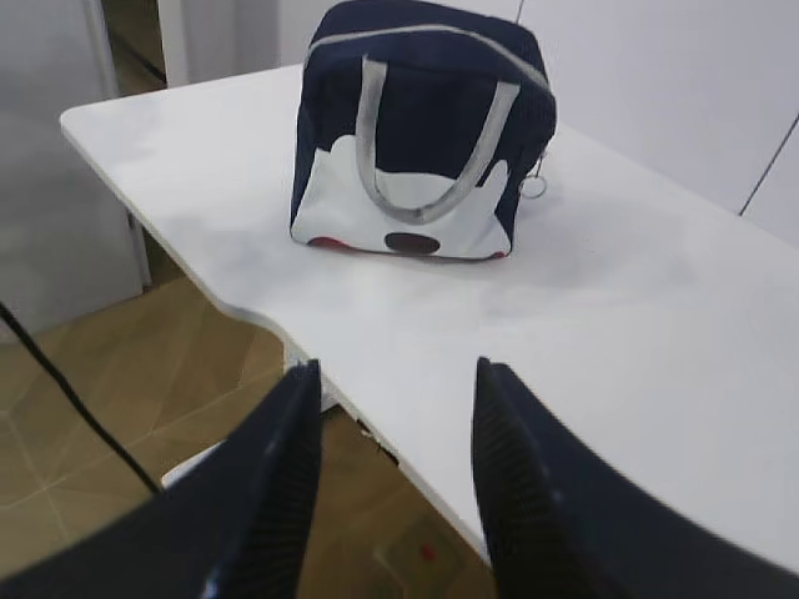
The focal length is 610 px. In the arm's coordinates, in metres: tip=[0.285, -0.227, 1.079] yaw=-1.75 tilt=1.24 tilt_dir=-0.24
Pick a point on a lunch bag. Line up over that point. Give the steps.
Lunch bag: at (418, 125)
Going straight down, the gripper lands: below the image
Gap right in the image: about 0.053 m
Gap up in the image: about 0.389 m
Image right, in the arm's axes = (cos(yaw), sin(yaw)) = (cos(-1.75), sin(-1.75)) = (-0.178, -0.984)
Image up, in the arm's axes = (-sin(yaw), cos(yaw)) = (0.984, -0.178)
Move = gap right * image right + gap up * image up = 0.053 * (-0.178, -0.984) + 0.389 * (0.984, -0.178) = (0.373, -0.121) m
Goal = tip + move = (0.285, -0.227) + (0.373, -0.121) = (0.658, -0.348) m
Length of the move = sqrt(0.373^2 + (-0.121)^2) = 0.392 m
Lined up to begin with (within 0.02 m)? 0.392 >= 0.02, so no
